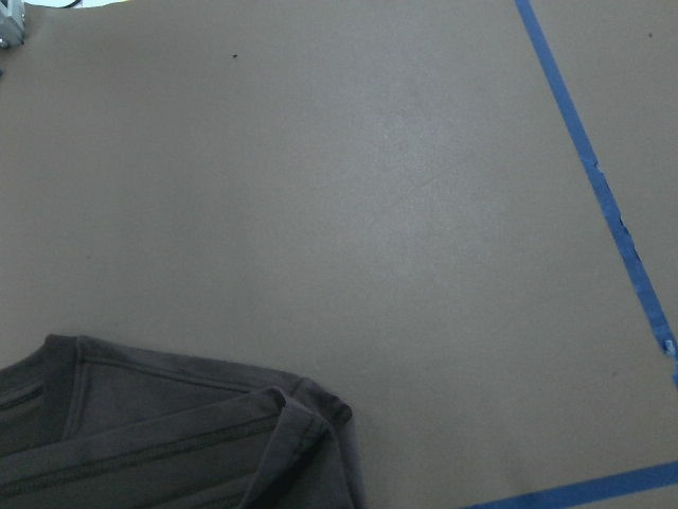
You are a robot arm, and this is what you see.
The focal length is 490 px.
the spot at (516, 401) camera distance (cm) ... 26.6
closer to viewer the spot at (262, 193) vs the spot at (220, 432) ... spot at (220, 432)
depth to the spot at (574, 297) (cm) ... 28.3
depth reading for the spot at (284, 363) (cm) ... 28.1
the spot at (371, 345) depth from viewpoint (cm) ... 28.2
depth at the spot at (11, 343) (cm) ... 29.6
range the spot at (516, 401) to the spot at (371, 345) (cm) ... 8.4
